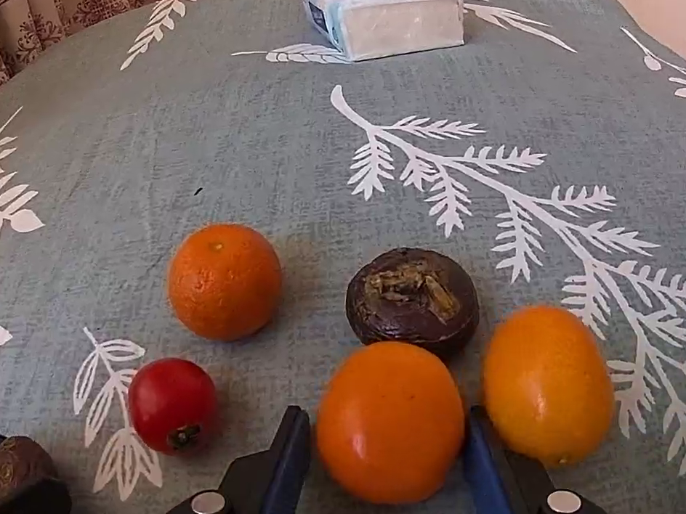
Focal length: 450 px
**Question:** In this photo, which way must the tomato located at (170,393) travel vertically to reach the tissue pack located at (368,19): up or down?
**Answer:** up

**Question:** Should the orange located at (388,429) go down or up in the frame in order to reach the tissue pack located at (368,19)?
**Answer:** up

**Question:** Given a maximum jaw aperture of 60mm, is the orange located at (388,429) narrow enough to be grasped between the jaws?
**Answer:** yes

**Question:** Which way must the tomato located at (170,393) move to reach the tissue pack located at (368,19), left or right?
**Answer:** right

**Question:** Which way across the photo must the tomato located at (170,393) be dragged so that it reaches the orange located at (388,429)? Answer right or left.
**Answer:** right

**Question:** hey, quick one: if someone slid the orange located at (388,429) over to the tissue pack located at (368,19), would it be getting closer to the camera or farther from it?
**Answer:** farther

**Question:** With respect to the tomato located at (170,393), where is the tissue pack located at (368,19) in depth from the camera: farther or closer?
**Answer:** farther

